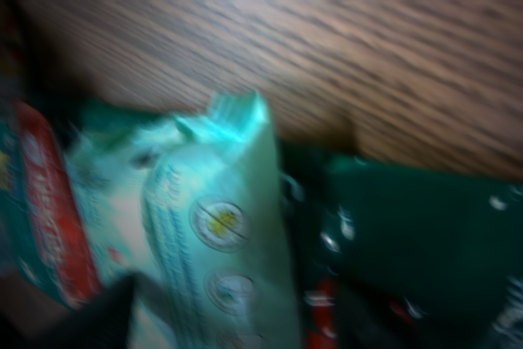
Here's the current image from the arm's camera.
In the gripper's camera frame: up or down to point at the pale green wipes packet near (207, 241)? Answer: up
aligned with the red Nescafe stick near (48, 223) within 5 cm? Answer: no
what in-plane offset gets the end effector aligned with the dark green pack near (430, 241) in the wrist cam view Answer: right: 4.9 cm / up: 2.4 cm
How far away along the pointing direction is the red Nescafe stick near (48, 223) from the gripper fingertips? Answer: 5.2 cm
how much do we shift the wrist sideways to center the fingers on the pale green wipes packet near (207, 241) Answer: left: 0.6 cm
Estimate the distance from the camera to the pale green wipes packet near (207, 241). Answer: 7.2 cm
